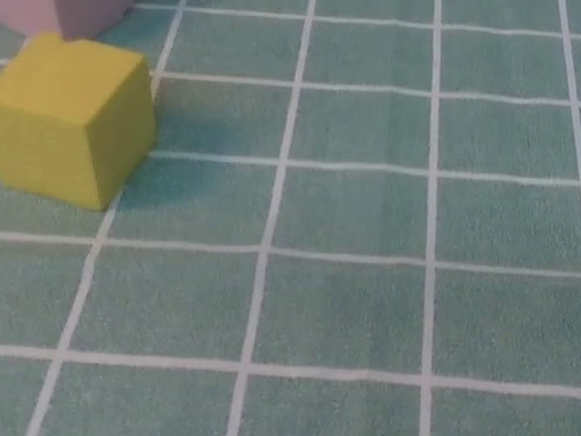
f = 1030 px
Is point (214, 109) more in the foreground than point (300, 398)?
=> No.
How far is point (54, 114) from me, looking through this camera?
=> Approx. 29.1 centimetres.
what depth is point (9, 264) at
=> Approx. 30.1 centimetres.
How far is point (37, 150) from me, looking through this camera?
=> Approx. 30.3 centimetres.
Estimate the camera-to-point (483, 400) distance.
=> Approx. 26.8 centimetres.
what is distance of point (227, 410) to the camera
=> Approx. 26.8 centimetres.
